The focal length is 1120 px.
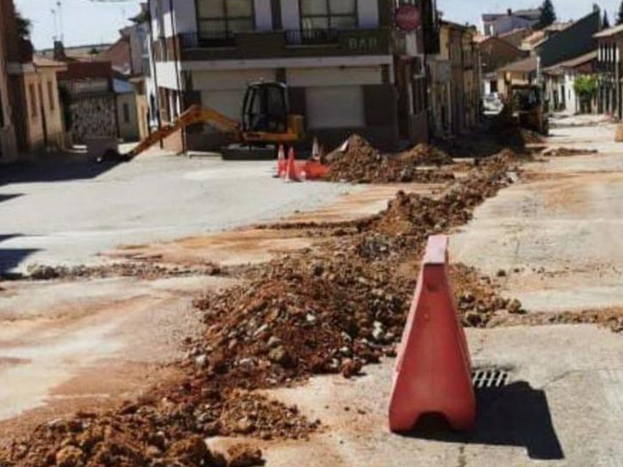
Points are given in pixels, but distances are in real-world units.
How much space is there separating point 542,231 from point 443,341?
9.56m

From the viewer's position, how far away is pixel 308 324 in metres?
8.74

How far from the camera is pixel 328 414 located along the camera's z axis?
23.8ft

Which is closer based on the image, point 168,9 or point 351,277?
point 351,277

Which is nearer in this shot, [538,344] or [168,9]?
[538,344]

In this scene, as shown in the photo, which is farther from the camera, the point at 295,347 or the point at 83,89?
the point at 83,89

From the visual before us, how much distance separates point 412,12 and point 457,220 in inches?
913

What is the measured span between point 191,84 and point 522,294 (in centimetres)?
2964

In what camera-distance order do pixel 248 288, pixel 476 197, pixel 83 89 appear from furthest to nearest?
1. pixel 83 89
2. pixel 476 197
3. pixel 248 288

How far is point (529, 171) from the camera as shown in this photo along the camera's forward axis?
97.7 feet

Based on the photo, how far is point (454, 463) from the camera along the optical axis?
6334 millimetres

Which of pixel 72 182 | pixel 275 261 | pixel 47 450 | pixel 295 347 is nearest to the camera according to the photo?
pixel 47 450

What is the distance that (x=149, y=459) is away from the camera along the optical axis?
6010 mm

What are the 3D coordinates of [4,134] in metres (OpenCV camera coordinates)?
(-10.74, -3.46, 39.13)

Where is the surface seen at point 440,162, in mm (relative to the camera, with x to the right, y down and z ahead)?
(3619, -1993, 31597)

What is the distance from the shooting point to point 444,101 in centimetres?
5461

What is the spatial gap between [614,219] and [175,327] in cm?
929

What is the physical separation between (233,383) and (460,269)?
5.55 meters

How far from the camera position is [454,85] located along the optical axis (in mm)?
60109

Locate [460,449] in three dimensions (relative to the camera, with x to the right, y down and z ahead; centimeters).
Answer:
(87, 125, 655)

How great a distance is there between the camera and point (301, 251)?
14.0m

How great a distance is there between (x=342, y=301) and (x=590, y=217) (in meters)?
8.86

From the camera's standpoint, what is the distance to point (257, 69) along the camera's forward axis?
38816mm
